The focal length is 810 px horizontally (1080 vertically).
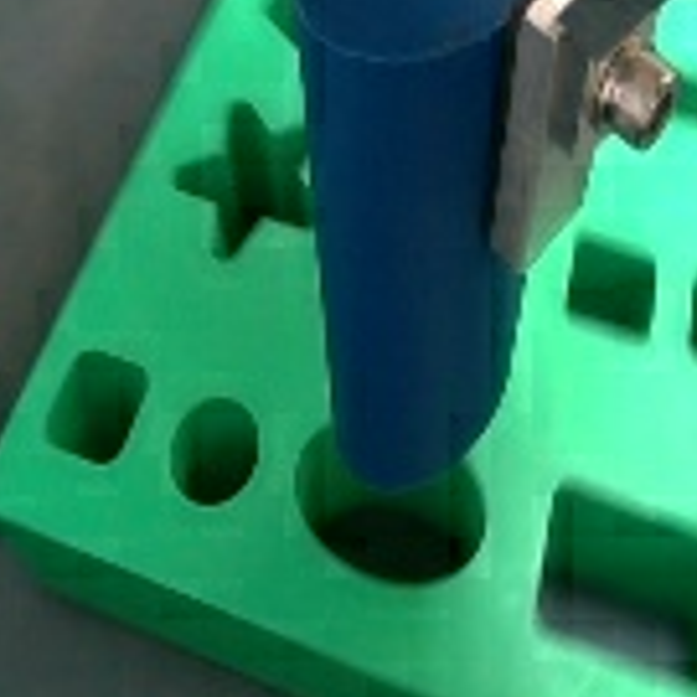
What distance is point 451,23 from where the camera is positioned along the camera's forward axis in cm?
11.4

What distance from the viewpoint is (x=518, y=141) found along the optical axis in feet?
0.39

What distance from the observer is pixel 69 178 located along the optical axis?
1.098 ft

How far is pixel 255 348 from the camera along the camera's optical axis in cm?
26.1

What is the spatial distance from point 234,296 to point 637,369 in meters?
0.13

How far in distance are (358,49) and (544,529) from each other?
0.483ft

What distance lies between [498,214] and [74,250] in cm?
24.3

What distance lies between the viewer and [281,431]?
0.25 meters

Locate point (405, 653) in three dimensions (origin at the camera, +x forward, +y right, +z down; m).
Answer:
(0.219, 0.015, 0.061)

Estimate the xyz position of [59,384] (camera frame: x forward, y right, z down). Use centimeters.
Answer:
(26.1, -9.1, 0.8)

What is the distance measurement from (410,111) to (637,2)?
0.03 meters

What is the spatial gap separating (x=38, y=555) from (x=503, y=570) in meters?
0.14

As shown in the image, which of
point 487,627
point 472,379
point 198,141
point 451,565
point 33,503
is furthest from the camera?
point 198,141

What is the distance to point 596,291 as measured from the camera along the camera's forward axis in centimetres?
28.7

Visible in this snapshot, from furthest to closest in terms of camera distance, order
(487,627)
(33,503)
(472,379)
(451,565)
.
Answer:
(451,565) > (33,503) > (487,627) > (472,379)

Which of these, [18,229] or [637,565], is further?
[18,229]

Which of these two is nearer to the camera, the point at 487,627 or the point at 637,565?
the point at 487,627

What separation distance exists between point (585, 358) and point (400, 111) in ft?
0.50

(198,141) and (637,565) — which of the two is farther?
(198,141)

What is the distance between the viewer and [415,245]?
135mm

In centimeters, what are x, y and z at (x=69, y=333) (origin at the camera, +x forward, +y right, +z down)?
(26.9, -9.1, -0.4)

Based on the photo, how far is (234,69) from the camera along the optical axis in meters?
0.31

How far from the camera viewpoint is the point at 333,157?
0.428 ft
